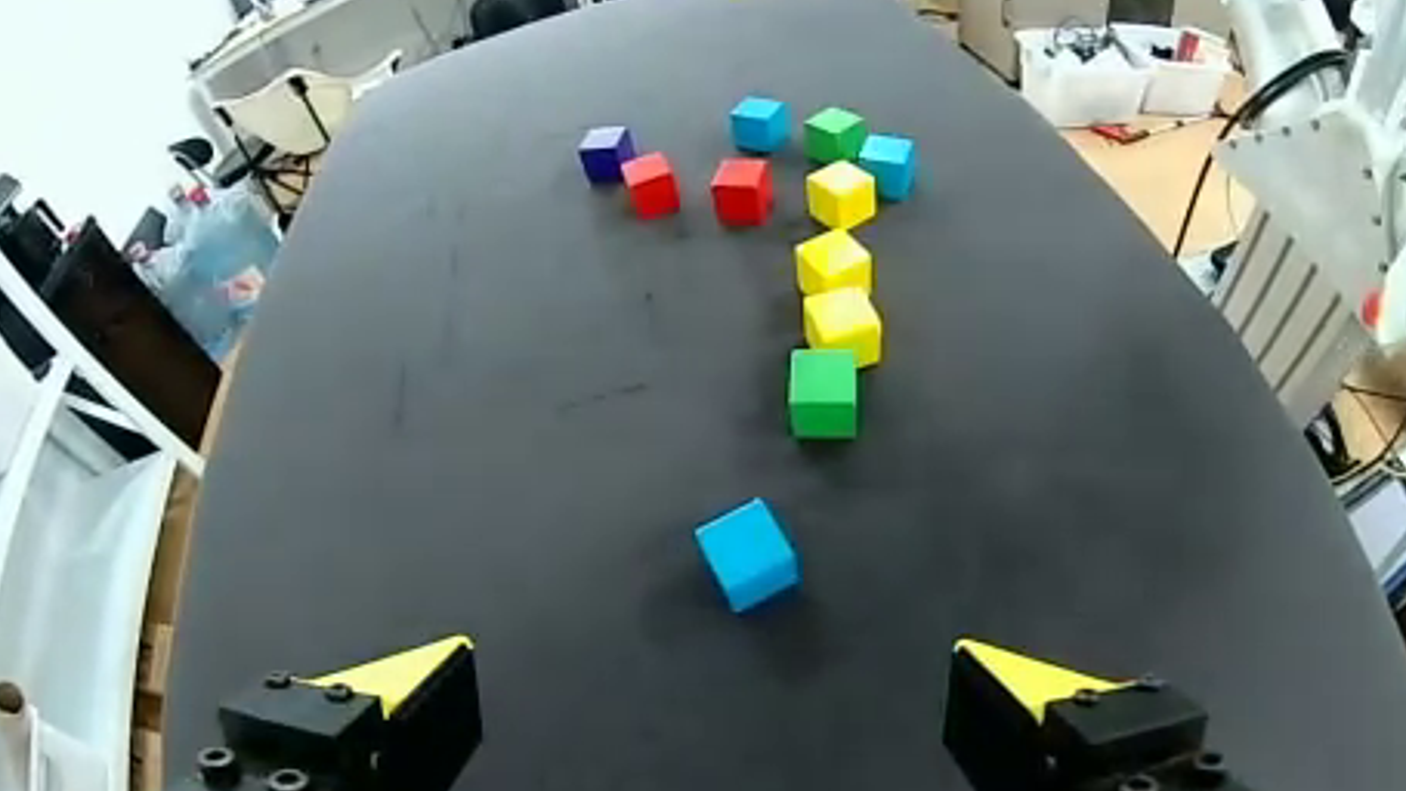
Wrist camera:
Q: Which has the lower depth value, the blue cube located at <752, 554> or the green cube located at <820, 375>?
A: The blue cube, I think.
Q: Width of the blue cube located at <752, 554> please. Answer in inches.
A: About 1.2 inches, judging by the image.
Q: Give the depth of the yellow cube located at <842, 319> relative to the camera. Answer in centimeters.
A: I'd say 30.6 centimeters.
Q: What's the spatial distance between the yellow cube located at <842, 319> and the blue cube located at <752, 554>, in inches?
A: ~4.9 inches
